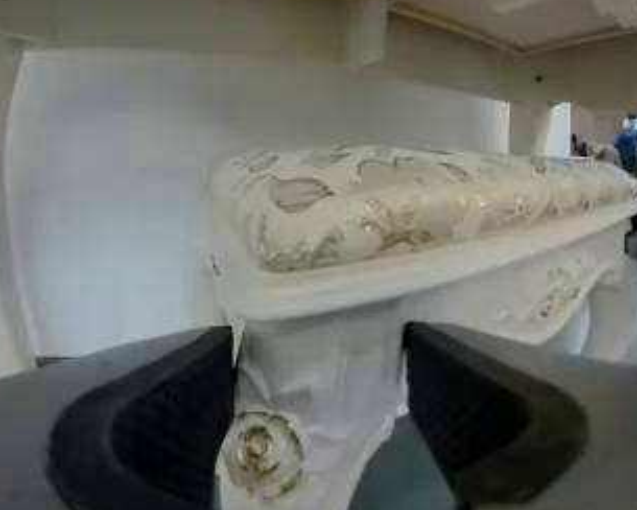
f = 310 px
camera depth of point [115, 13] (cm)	22
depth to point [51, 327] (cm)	40
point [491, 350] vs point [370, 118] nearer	point [491, 350]
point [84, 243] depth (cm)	38
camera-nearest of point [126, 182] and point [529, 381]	point [529, 381]
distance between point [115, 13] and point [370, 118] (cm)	39
